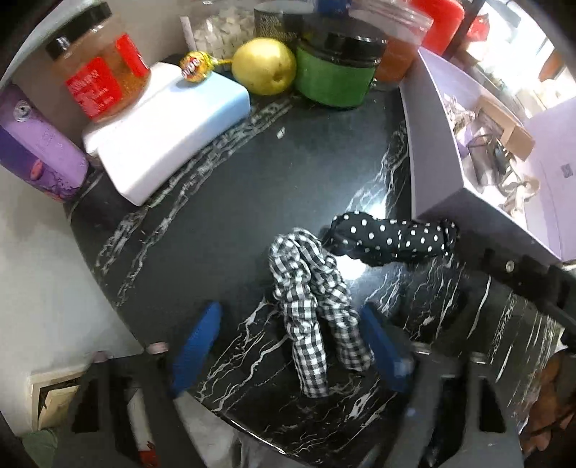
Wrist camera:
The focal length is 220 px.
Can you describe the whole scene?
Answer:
A dark marble-patterned table with a curved edge holds two black-and-white patterned cloth items near its middle. Jars, a small yellow ball-like object and a white and blue block sit along the far side, with an open bin of small items on the right. Dark gripper parts with blue tips show at the bottom.
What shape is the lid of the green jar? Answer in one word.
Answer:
Round
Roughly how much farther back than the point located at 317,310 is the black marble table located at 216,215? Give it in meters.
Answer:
0.020 meters.
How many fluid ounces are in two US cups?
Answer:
There are 16 US fluid ounces in two US cups.
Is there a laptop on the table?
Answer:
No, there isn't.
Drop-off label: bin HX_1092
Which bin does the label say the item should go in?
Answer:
The label says it should go in bin HX_1092.
